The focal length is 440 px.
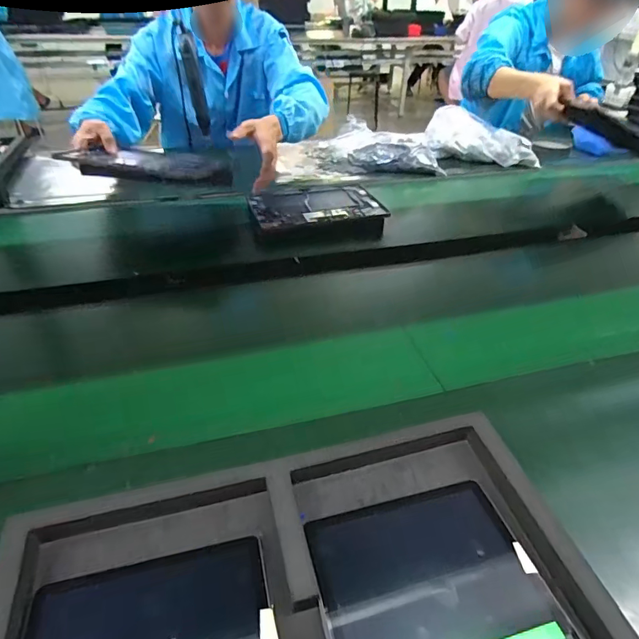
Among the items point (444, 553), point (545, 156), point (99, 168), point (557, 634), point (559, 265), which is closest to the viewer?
point (557, 634)

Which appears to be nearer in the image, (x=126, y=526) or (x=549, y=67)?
(x=126, y=526)

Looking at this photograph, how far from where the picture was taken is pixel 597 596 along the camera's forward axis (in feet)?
1.061

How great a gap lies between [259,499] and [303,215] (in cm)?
55.6

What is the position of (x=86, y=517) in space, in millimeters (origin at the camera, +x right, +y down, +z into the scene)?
(-195, 166, 370)

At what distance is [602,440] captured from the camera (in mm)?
499

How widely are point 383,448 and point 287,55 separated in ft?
3.234

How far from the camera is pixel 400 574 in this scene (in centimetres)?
34.1

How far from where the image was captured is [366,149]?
3.458 ft

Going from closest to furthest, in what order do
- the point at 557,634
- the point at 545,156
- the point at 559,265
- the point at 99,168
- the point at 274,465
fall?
1. the point at 557,634
2. the point at 274,465
3. the point at 99,168
4. the point at 559,265
5. the point at 545,156

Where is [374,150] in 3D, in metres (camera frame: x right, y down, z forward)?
(0.130, -0.402, 1.047)

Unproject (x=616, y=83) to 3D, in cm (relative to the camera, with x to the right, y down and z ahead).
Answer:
(113.5, -90.3, 168.6)

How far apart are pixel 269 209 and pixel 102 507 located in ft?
1.921

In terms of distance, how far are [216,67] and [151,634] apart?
3.709ft

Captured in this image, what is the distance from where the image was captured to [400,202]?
1.069 m

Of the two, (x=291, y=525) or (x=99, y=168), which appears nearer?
(x=291, y=525)

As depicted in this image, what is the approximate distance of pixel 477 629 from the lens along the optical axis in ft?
1.011

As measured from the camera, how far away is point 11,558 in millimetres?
327

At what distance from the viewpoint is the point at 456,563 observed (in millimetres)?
347

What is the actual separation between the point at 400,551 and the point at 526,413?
282 mm

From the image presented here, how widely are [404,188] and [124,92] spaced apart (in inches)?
26.10

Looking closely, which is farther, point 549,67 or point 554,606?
point 549,67

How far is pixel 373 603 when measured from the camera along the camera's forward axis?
0.323 m
